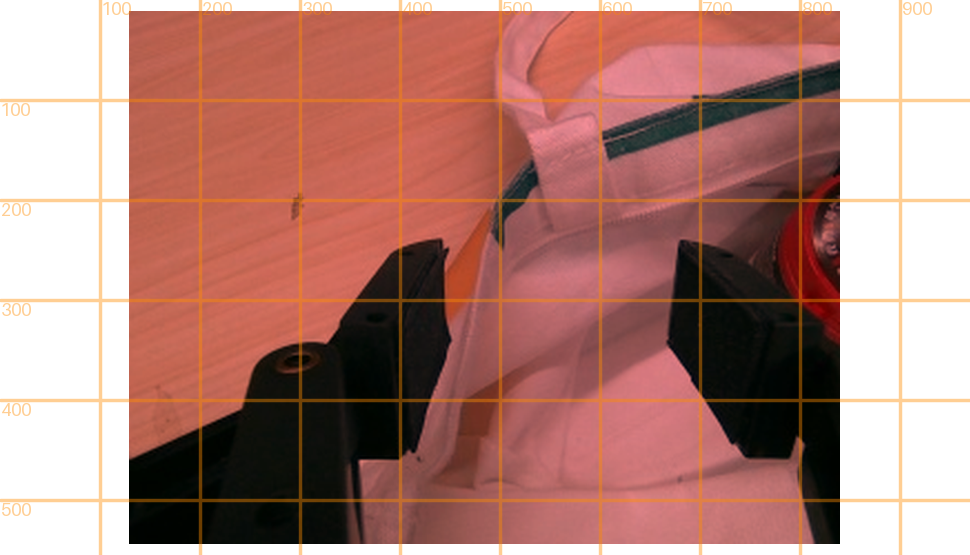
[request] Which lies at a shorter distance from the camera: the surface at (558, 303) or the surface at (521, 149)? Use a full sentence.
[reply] Of the surface at (558, 303) and the surface at (521, 149), the one in front from the camera's view is the surface at (558, 303).
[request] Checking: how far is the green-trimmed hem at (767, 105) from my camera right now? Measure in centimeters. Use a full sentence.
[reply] The z-distance from the camera to the green-trimmed hem at (767, 105) is 14.9 cm.
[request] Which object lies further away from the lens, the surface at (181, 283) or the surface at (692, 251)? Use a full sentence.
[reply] Of the surface at (181, 283) and the surface at (692, 251), the more distant from the viewpoint is the surface at (181, 283).
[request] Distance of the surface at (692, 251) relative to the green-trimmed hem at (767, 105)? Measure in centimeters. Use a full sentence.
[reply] The vector from the green-trimmed hem at (767, 105) to the surface at (692, 251) has a length of 8.7 cm.
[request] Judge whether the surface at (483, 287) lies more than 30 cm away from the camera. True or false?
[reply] False
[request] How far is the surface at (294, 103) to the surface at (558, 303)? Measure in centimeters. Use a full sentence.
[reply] The distance of the surface at (294, 103) from the surface at (558, 303) is about 21.3 cm.
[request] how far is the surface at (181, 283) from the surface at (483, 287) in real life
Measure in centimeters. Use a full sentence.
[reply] In the real scene, the surface at (483, 287) and the surface at (181, 283) are separated by 18.1 cm, point to point.
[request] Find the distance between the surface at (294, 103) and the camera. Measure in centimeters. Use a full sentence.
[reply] From the viewpoint of this photo, the surface at (294, 103) is 29.1 cm away.
